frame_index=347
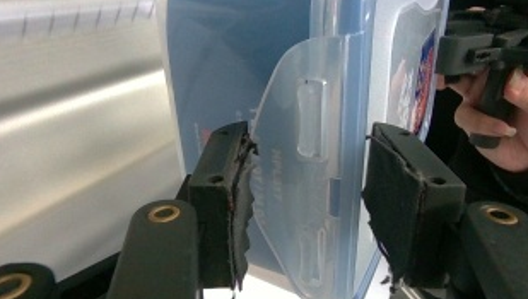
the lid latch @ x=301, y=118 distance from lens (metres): 0.11
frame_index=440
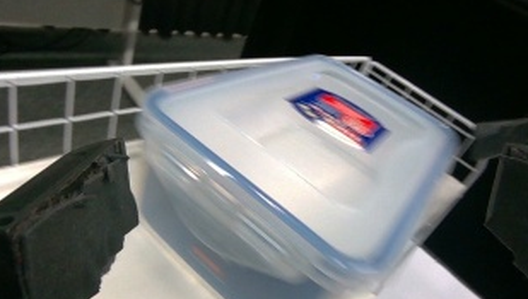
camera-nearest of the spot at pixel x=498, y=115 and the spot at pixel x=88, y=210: spot at pixel x=88, y=210
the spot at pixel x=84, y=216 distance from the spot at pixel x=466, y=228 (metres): 1.28
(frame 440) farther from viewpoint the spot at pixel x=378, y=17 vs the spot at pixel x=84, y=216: spot at pixel x=378, y=17
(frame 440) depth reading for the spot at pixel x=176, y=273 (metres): 0.39
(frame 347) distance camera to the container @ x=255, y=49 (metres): 0.13
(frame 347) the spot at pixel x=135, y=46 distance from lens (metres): 0.41
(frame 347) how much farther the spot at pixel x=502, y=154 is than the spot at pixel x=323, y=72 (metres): 0.23
